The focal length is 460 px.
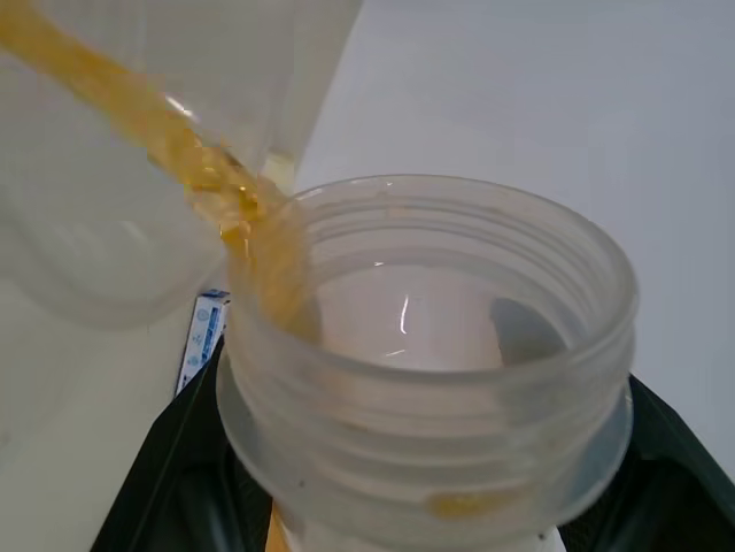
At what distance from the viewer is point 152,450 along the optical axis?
6.4 cm

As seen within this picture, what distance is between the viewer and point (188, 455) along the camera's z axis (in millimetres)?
63

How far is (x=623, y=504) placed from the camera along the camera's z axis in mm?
67

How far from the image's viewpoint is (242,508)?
6.5 centimetres

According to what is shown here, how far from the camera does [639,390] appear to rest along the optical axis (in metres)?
0.074

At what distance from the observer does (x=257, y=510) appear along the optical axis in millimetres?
67

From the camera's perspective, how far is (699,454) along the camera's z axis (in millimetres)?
65

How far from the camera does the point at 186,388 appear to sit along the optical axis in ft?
0.234

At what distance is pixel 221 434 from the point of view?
0.216 feet
